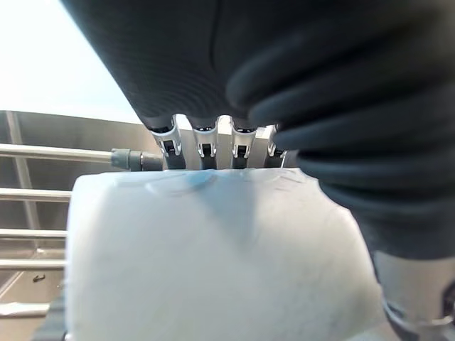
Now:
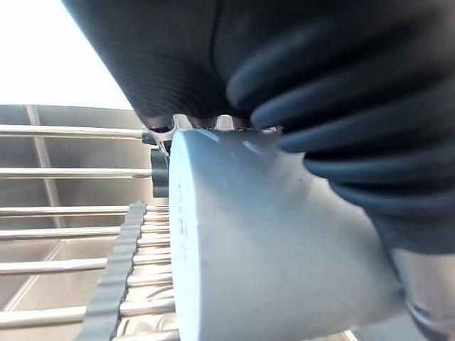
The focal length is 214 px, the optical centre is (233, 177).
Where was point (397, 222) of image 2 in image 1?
on the gripper
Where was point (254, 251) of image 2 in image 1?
out of view
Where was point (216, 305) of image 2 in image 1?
out of view
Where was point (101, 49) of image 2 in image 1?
on the gripper
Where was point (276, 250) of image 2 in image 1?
out of view
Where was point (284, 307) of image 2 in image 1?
out of view
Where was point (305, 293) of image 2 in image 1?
out of view
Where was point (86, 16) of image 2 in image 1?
on the gripper
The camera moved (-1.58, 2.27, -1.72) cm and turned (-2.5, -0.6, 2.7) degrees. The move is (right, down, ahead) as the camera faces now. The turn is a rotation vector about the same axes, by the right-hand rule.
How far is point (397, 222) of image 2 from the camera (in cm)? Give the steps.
Match in image 1: it moves with the camera, so can't triangulate
Estimated depth ≈ 6.2 cm
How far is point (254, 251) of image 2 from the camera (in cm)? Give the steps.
Match in image 1: out of view, so can't triangulate
Estimated depth ≈ 6.7 cm
